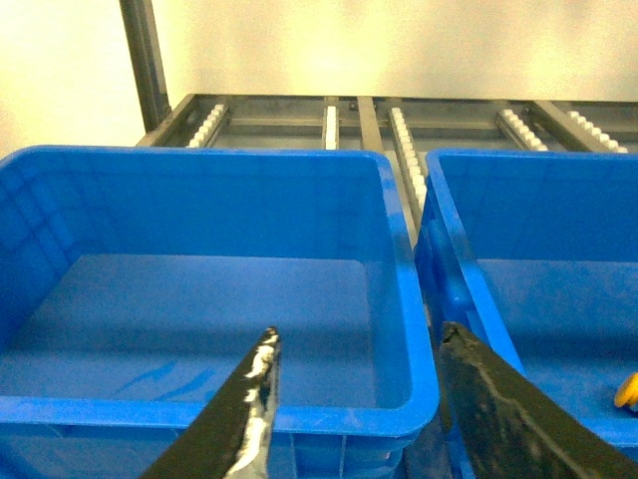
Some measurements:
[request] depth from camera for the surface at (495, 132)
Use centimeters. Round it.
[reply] Relative to the camera, the surface at (495, 132) sits at a depth of 104 cm.
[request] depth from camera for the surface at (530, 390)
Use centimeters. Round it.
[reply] Relative to the camera, the surface at (530, 390) sits at a depth of 7 cm.
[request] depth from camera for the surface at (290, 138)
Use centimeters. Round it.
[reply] Relative to the camera, the surface at (290, 138) sits at a depth of 104 cm.
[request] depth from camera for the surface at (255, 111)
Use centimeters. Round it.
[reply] Relative to the camera, the surface at (255, 111) sits at a depth of 106 cm.
